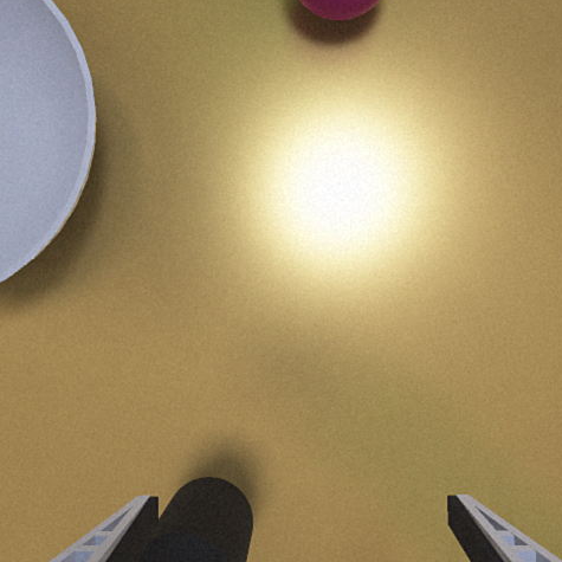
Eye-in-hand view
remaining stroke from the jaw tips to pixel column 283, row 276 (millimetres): 122
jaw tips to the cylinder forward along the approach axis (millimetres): 66
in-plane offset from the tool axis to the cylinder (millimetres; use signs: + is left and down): [38, 36]
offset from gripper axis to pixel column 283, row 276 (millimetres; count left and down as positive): [8, -60]
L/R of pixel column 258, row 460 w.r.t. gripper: left
